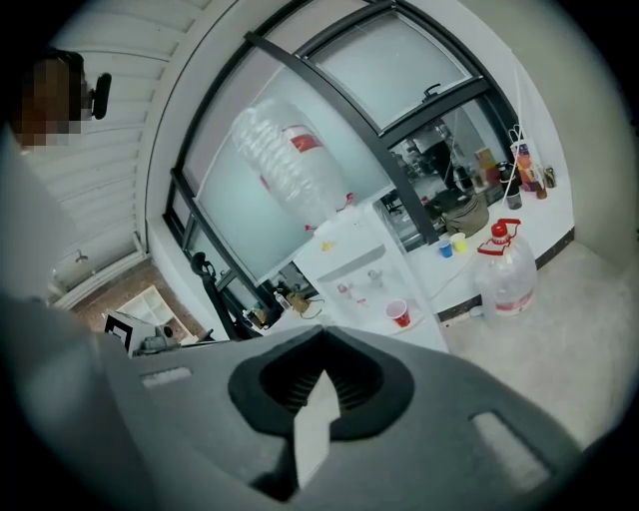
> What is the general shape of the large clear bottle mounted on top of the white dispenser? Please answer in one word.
Cylindrical
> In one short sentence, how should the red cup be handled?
Grip its sides gently and keep it upright so that it is not crushed or spilled.
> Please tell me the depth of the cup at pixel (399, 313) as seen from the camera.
Somewhere near 17 in.
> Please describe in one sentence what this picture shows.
A wide-angle view past a grey gripper shows a white water dispenser with a large clear bottle on top and a red cup on it, beside dark-framed windows and a ledge holding various items, with another large clear bottle to the right and part of a person at the upper left.
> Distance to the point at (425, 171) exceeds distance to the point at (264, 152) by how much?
Something like 17 in.
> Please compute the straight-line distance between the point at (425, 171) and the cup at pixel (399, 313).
Around 37 in, point to point.
